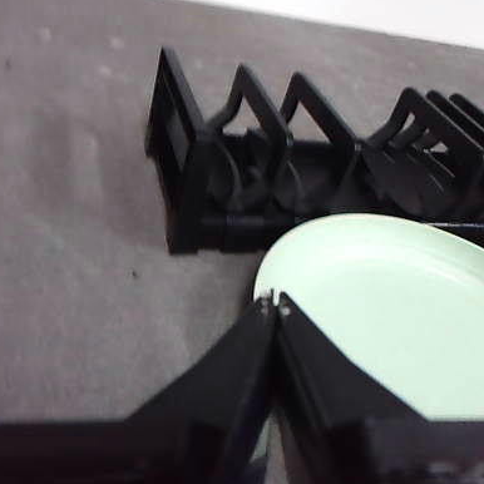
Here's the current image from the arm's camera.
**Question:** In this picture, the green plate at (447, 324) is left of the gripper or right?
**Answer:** For the green plate at (447, 324), it's right.

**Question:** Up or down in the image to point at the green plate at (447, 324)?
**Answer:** Head down to aim at the green plate at (447, 324).

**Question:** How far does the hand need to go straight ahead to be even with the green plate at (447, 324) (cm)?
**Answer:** 17.4 centimetres.

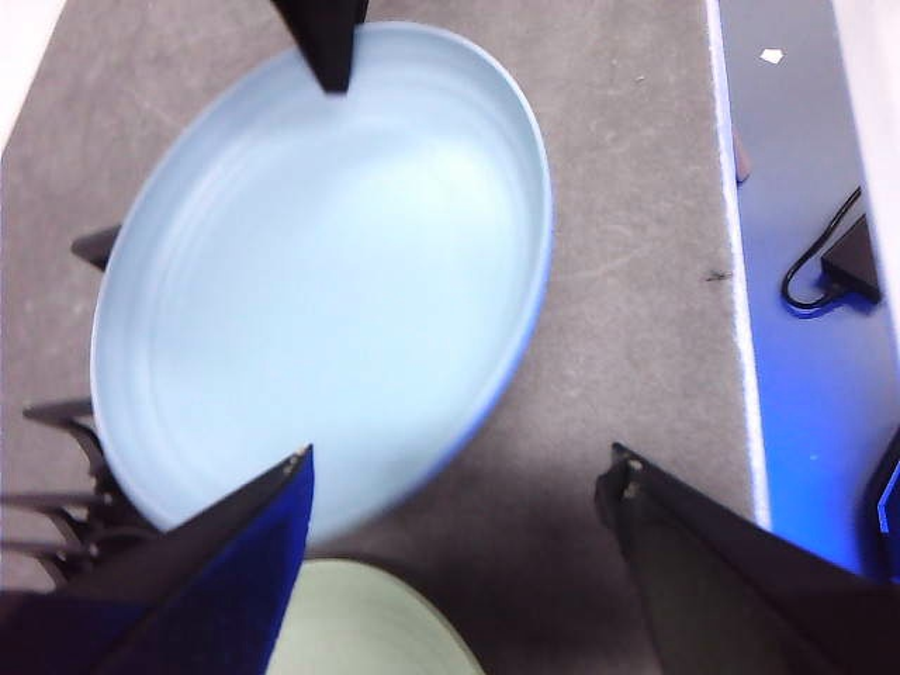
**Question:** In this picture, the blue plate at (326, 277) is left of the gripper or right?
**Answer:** For the blue plate at (326, 277), it's left.

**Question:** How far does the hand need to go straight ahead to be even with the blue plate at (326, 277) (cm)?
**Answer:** 13.2 centimetres.

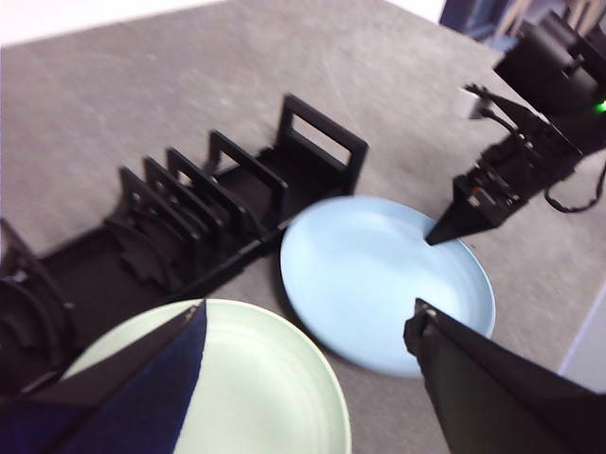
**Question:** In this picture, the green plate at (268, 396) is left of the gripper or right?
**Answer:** For the green plate at (268, 396), it's left.

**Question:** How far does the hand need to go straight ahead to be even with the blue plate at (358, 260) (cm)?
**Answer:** 28.4 centimetres.

